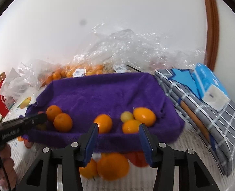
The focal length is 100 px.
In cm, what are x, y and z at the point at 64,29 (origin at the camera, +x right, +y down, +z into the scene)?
(-24.4, -30.9, 34.9)

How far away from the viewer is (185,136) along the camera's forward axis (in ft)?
0.500

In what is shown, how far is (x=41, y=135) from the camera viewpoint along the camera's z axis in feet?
0.443

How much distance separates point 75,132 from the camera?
0.572 ft

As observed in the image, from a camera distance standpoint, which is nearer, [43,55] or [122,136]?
[122,136]

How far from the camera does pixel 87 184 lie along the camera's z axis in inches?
3.93

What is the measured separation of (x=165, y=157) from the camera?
0.057 m

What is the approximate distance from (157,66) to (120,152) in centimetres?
31.6

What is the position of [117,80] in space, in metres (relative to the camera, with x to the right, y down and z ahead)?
(0.001, -0.045, 0.300)

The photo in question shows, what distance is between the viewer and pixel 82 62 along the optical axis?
38.5 centimetres

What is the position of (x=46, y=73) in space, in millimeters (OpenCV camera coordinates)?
(-288, -92, 332)

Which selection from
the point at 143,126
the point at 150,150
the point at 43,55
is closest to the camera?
the point at 150,150

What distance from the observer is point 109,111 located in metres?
0.217

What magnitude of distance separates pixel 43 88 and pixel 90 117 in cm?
29.0

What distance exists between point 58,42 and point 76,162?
20.45 inches

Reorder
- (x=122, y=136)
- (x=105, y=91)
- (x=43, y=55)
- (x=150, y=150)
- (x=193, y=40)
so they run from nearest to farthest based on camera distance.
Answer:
(x=150, y=150), (x=122, y=136), (x=105, y=91), (x=193, y=40), (x=43, y=55)

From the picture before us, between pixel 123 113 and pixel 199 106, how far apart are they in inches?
6.11

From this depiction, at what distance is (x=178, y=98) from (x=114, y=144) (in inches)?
6.71

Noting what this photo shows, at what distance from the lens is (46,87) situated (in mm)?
270

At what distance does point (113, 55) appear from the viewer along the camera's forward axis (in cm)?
36.7

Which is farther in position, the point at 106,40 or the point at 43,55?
the point at 43,55

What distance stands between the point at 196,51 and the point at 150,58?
0.293 metres
